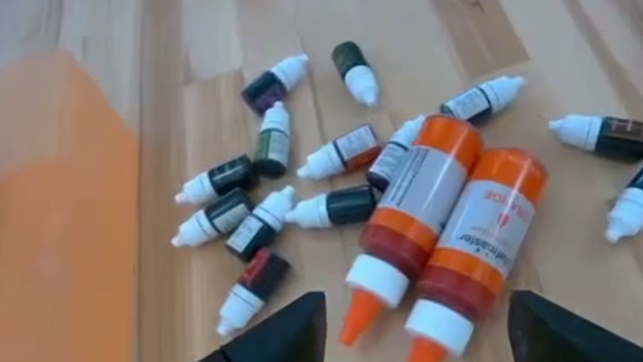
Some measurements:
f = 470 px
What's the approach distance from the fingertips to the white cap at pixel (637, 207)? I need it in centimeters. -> I'd say 10.8cm.
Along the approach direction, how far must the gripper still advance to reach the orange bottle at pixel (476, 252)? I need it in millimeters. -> Roughly 88mm.
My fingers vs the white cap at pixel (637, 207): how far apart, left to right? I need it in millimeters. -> 108mm right, roughly.
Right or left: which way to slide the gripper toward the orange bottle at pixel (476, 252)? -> I'm going with right.
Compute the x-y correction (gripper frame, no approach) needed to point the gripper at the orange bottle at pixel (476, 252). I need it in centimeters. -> It's 3.2cm right and 2.0cm down in the gripper's frame.
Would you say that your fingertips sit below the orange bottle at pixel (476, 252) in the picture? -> Yes.
